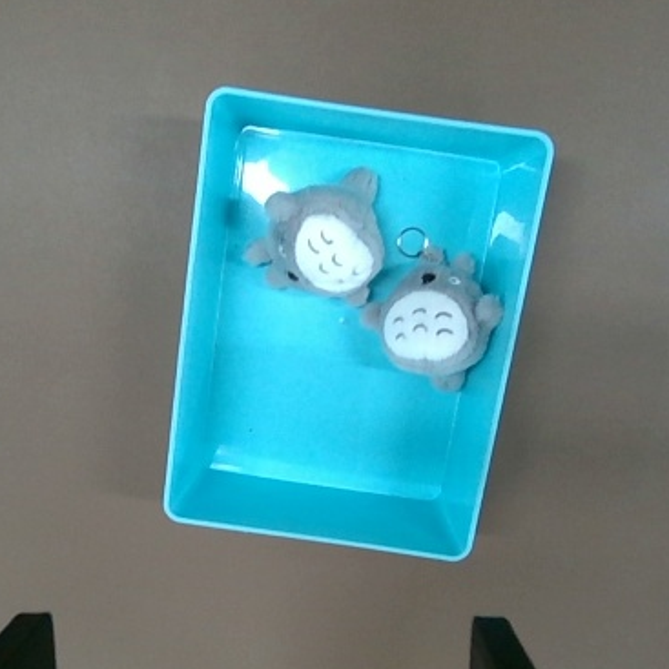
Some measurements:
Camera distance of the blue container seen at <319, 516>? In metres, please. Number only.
0.590
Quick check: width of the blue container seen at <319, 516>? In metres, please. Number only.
0.247
